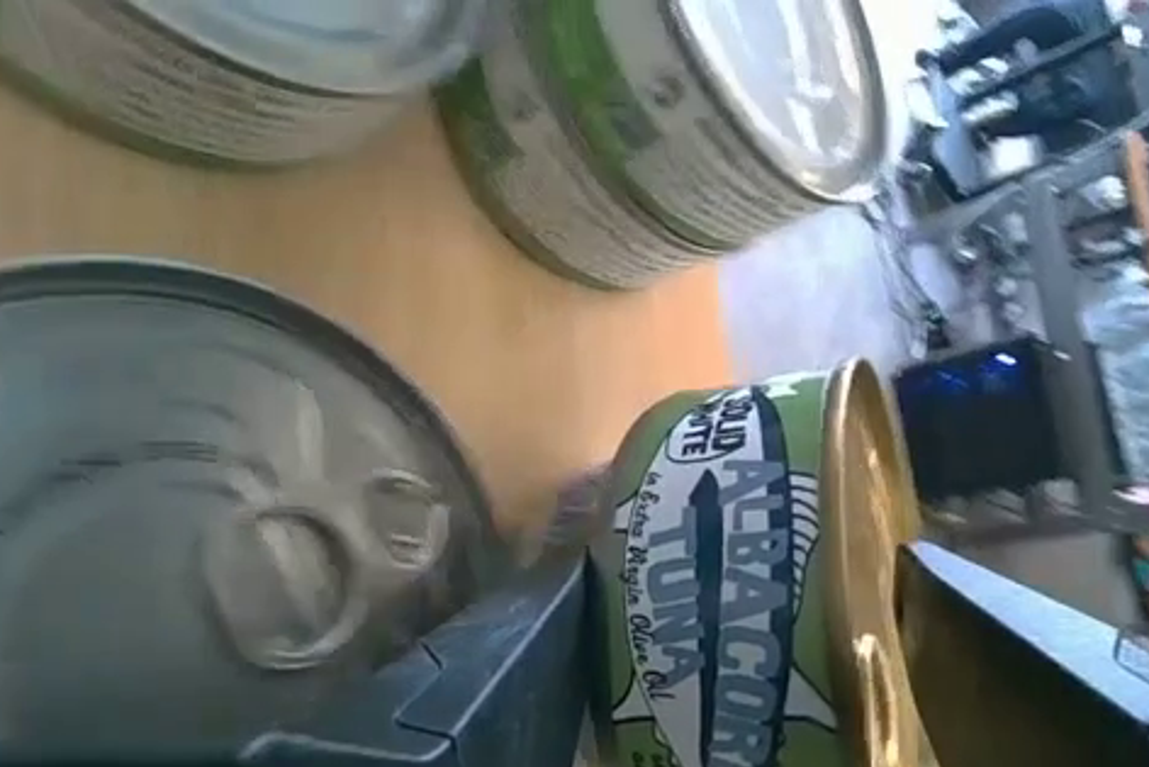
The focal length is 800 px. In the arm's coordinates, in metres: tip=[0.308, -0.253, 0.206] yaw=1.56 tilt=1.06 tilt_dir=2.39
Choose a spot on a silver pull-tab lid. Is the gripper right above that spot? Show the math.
Silver pull-tab lid: pixel (215, 561)
Where the gripper would land: (578, 597)
Gap right in the image: about -0.056 m
Gap up in the image: about -0.002 m
Image right, in the arm's axes = (cos(yaw), sin(yaw)) = (cos(1.56), sin(1.56)) = (0.011, 1.000)
Image up, in the arm's axes = (-sin(yaw), cos(yaw)) = (-1.000, 0.011)
Move = gap right * image right + gap up * image up = -0.056 * (0.011, 1.000) + (-0.002) * (-1.000, 0.011) = (0.001, -0.056) m
New position = tip + move = (0.308, -0.253) + (0.001, -0.056) = (0.309, -0.309) m
Length of the move = sqrt(0.001^2 + (-0.056)^2) = 0.056 m
Lined up (within 0.02 m)? 0.056 >= 0.02, so no
